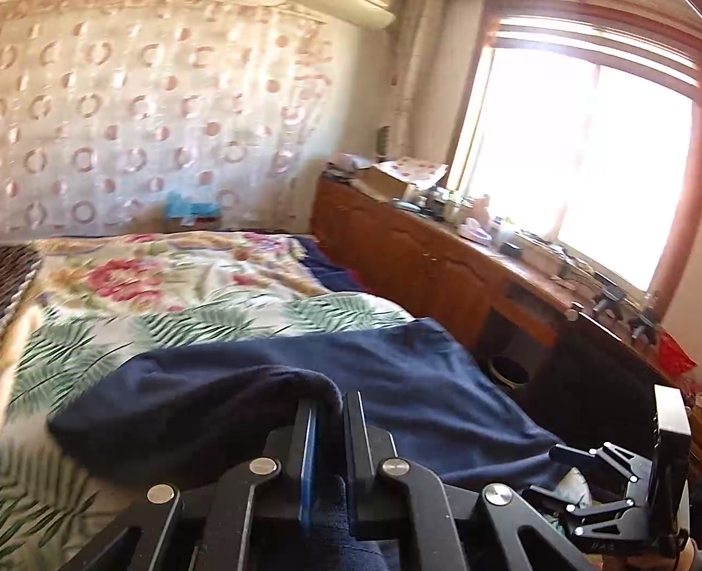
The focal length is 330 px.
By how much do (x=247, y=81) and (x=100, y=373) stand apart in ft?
6.288

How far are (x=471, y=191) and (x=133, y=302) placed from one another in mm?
1811

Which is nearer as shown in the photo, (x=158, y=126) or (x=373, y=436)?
(x=373, y=436)

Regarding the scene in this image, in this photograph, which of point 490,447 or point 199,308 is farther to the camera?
point 199,308

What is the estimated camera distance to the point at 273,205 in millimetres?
2080

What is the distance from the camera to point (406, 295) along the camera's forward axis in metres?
1.679

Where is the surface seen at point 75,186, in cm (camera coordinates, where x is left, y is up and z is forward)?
(147.0, 59.5, 129.2)

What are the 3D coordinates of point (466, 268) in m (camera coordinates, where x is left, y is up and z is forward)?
(-0.507, 0.082, 1.405)

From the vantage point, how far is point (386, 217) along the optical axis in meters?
1.758

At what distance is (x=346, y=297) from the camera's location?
0.504m

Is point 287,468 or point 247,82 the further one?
point 247,82

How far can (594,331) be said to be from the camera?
0.630 metres

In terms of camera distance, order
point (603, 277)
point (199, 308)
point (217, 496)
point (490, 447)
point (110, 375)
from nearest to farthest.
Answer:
1. point (217, 496)
2. point (110, 375)
3. point (490, 447)
4. point (199, 308)
5. point (603, 277)

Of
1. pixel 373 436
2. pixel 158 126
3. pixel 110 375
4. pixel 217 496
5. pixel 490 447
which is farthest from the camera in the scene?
pixel 158 126

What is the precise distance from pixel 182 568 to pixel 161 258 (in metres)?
1.132

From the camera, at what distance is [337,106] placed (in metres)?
2.020

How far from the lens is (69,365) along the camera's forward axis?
0.225 m

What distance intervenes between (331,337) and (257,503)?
12.82 inches

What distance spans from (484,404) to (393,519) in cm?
32.1

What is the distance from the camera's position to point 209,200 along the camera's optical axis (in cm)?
182.9

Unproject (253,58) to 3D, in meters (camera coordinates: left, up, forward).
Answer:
(0.534, 1.347, 1.563)

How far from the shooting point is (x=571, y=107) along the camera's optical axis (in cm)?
131.0

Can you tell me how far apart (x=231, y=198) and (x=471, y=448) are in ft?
6.417
